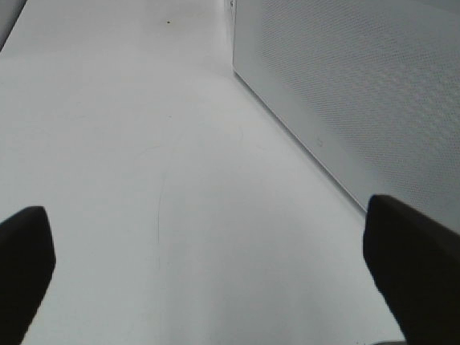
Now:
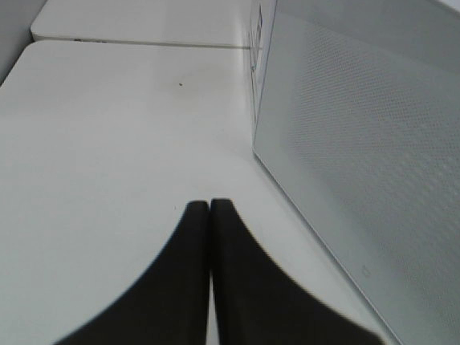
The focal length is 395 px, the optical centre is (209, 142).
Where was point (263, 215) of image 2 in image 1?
[242, 118]
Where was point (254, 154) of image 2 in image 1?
[234, 72]
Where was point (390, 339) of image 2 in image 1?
[341, 194]
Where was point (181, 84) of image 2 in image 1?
[168, 22]
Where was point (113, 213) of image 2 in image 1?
[119, 123]
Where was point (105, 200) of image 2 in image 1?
[111, 115]
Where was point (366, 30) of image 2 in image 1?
out of view
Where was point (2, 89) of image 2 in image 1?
[12, 35]
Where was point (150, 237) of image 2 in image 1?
[151, 138]
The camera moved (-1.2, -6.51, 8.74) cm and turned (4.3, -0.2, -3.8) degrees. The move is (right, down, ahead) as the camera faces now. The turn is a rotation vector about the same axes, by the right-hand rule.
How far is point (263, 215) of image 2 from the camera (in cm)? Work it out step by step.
Match in image 1: (242, 118)
Lens distortion: small
Without the rotation = (242, 118) rotated by (-4.3, 0.2, 3.8) degrees = (244, 150)
Parallax in y = 150 - 215 = -65 px
Pixels from centre = 150 - 142 = 8 px
Depth = (focal length * move down - pixels from centre * move ahead) / parallax = (395 * (-6.51) - 8 * 8.74) / (-65) = (-2571.45 - 69.92) / (-65) = -2641.37 / (-65) = 40.6 cm
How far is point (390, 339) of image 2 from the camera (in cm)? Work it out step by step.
Match in image 1: (341, 194)
Lens distortion: small
Without the rotation = (341, 194) rotated by (-4.3, 0.2, 3.8) degrees = (340, 233)
Parallax in y = 233 - 339 = -106 px
Pixels from centre = 233 - 142 = 91 px
Depth = (focal length * move down - pixels from centre * move ahead) / parallax = (395 * (-6.51) - 91 * 8.74) / (-106) = (-2571.45 - 795.34) / (-106) = -3366.79 / (-106) = 31.8 cm
